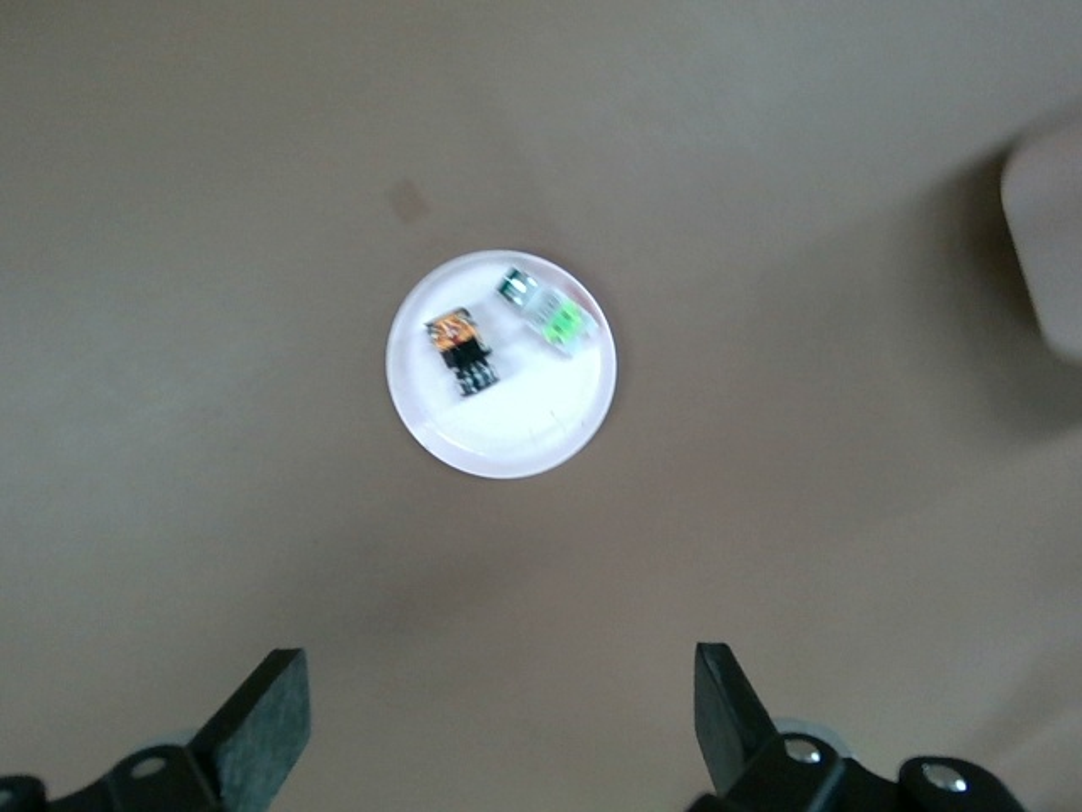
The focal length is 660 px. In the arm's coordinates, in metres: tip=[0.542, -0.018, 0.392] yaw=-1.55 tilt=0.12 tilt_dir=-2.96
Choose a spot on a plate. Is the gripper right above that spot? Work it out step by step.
Plate: pixel (535, 418)
Going straight down, the gripper lands at: (524, 392)
Gap right in the picture ≈ 0.009 m
Gap up in the picture ≈ -0.023 m
Picture right, in the arm's axes = (cos(yaw), sin(yaw)) = (cos(-1.55), sin(-1.55)) = (0.021, -1.000)
Picture up, in the arm's axes = (-sin(yaw), cos(yaw)) = (1.000, 0.021)
Move = gap right * picture right + gap up * picture up = 0.009 * (0.021, -1.000) + (-0.023) * (1.000, 0.021) = (-0.023, -0.009) m
Target = tip + move = (0.542, -0.018) + (-0.023, -0.009) = (0.519, -0.027) m
Distance to move = sqrt((-0.023)^2 + (-0.009)^2) = 0.025 m
Lined up (within 0.02 m)? 0.025 >= 0.02, so no
